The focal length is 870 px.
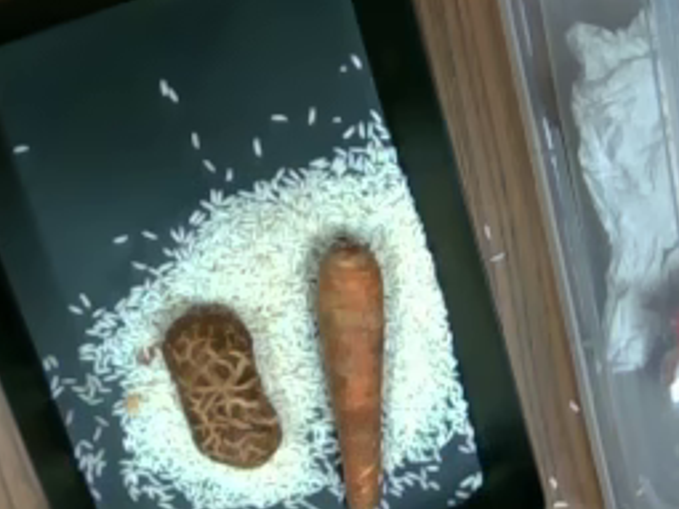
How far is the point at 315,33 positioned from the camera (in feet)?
1.147

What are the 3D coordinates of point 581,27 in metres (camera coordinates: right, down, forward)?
(0.088, -0.084, 0.347)

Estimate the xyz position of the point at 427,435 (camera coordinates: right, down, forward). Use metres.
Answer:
(0.037, 0.079, 0.385)

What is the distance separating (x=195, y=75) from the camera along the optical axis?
340mm

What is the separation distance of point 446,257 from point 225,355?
10.3cm

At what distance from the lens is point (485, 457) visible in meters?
0.394

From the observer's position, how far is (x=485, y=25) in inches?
14.52

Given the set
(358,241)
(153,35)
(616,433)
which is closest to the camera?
(153,35)

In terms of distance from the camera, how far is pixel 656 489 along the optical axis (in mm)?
415

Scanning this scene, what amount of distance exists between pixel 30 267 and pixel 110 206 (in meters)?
0.041

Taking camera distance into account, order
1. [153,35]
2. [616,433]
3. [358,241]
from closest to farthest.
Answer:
[153,35], [358,241], [616,433]

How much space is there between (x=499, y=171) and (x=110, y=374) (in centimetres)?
18.3

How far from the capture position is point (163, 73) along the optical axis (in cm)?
33.7

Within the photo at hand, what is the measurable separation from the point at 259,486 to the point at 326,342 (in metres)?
0.074

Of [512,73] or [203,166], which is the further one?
[512,73]

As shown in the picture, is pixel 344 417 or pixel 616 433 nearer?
pixel 344 417

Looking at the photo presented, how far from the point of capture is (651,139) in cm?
34.8

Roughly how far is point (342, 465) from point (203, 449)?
6.4 cm

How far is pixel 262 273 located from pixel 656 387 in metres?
0.179

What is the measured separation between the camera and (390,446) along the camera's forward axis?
0.382 meters

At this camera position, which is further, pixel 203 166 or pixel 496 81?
pixel 496 81

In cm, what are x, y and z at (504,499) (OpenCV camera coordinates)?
(7.2, 11.0, 39.9)

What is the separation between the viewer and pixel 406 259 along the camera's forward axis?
37.1cm
